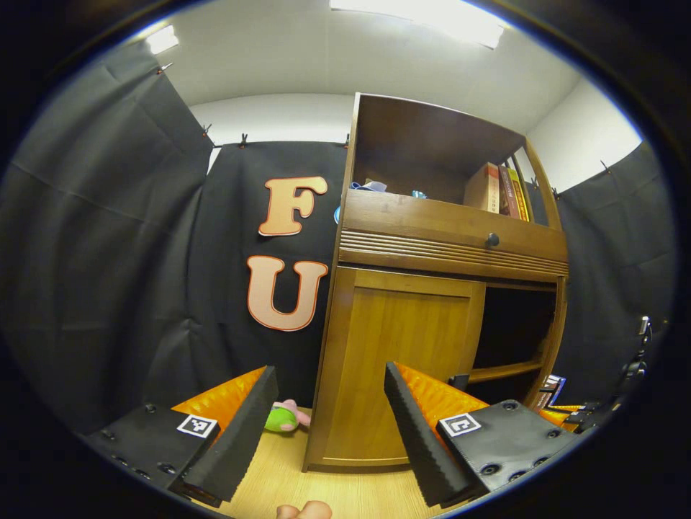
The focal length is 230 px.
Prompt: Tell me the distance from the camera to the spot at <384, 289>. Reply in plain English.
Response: Approximately 14 inches.

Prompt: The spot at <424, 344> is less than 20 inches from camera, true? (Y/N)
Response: Y.

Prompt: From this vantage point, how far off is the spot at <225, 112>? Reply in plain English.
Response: It's 52 inches away.

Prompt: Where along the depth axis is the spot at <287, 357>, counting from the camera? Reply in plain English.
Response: The depth is 32 inches.

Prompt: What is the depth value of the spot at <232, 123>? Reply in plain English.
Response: Its depth is about 50 inches.

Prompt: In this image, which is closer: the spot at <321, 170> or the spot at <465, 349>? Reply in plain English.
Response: The closer one is the spot at <465, 349>.

